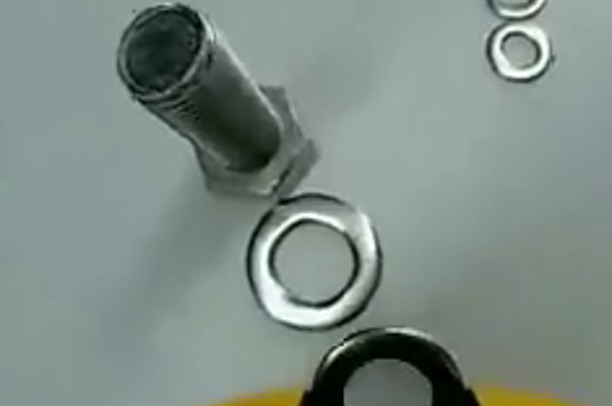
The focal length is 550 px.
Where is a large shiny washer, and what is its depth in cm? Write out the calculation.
Position in the image: (311, 209)
Edge pixels: (315, 193), (315, 329)
Size in pixels = 329 − 193 = 136 px
Actual size ≈ 3.7 cm
Depth = focal length × actual size ÷ size in pixels = 550 × 3.7 ÷ 136 = 15.0 cm
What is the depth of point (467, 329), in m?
0.139
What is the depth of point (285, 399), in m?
0.099
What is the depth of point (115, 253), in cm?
14.7
